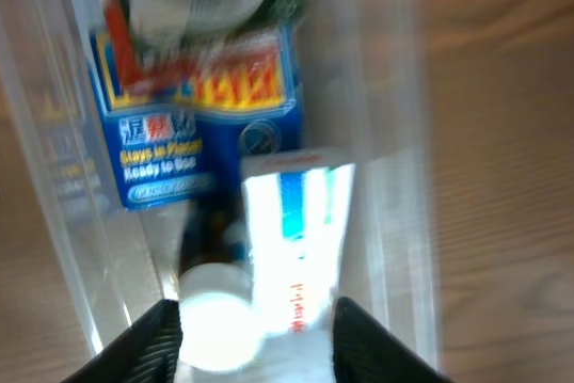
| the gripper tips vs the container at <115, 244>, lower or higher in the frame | lower |
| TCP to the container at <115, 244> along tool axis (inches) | 4.2 |
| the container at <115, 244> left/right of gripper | left |
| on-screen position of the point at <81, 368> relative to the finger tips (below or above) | below |
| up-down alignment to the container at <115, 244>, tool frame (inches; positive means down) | 2.0 |
